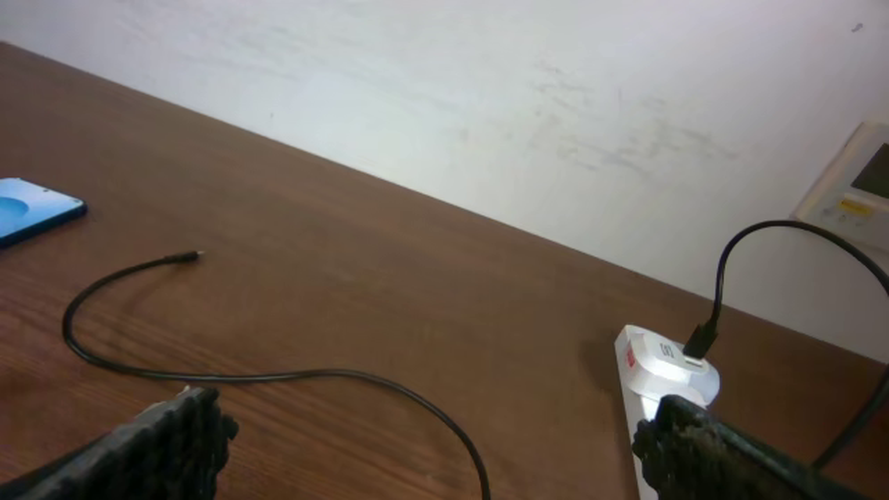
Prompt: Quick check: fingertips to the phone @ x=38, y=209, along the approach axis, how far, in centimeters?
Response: 27.1 cm.

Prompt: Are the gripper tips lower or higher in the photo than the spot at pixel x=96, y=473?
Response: Higher.

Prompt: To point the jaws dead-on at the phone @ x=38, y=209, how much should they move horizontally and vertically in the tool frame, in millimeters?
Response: 330 mm left, 51 mm down.

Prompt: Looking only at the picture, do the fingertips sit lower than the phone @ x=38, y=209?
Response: Yes.

